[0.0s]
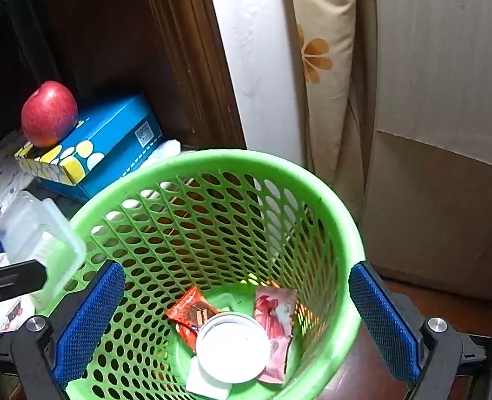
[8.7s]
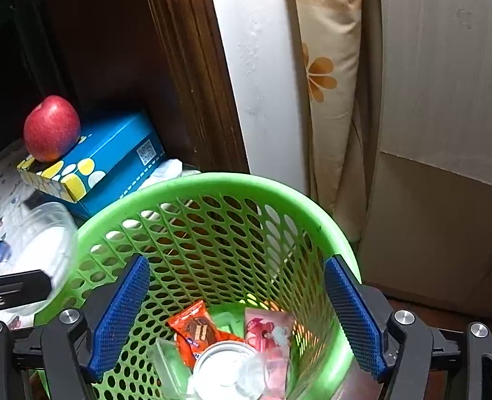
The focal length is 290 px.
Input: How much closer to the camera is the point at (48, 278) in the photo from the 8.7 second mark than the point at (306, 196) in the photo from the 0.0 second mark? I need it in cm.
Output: 10.5cm.
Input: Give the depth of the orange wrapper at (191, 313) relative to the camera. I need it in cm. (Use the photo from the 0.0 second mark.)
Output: 35.7cm.
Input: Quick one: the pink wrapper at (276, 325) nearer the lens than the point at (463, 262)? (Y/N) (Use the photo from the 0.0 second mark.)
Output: Y.
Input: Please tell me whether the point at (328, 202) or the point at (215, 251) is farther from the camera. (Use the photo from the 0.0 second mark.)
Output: The point at (215, 251).
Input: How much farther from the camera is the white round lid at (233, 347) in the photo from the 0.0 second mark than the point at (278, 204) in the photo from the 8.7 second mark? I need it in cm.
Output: 7.3cm.
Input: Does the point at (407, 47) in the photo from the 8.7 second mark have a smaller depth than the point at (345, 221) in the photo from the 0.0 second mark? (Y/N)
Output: N.
